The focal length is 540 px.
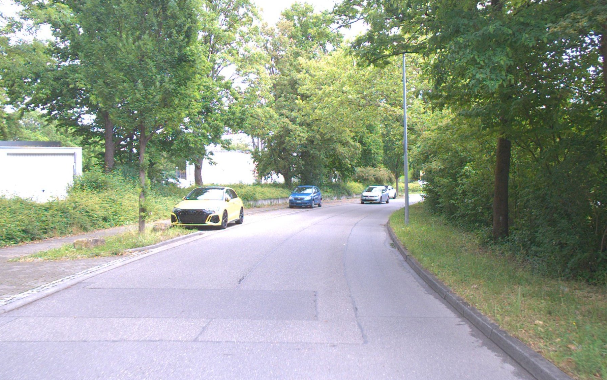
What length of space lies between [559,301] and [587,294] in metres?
1.18

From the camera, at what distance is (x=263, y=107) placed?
42.5m

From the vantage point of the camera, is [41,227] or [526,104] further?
[41,227]

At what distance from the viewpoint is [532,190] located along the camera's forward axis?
35.8ft

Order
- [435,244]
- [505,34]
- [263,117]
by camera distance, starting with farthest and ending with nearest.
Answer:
[263,117] > [435,244] > [505,34]

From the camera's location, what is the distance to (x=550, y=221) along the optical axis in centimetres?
986

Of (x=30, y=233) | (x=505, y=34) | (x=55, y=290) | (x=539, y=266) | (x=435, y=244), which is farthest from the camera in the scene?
(x=30, y=233)

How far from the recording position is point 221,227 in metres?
18.9

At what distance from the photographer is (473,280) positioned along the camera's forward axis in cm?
794

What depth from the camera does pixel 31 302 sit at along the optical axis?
7.15m

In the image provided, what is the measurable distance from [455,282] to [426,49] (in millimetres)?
3390

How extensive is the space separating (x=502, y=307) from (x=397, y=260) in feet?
18.0

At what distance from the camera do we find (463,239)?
14.7 m

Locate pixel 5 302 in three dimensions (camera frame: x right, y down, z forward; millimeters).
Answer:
(-3989, 1433, 7330)

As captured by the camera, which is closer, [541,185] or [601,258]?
[601,258]

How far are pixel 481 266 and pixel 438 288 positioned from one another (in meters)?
0.75

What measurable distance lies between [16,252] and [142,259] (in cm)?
344

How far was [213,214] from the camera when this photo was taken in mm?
18362

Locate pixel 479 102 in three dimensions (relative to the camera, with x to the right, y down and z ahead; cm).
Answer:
(386, -184, 1188)

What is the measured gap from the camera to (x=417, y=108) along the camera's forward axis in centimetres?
2301

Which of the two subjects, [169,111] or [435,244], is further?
[169,111]

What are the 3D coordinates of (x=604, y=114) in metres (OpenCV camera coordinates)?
(5.35, -1.28, 9.62)

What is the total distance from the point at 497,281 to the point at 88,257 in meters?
8.15
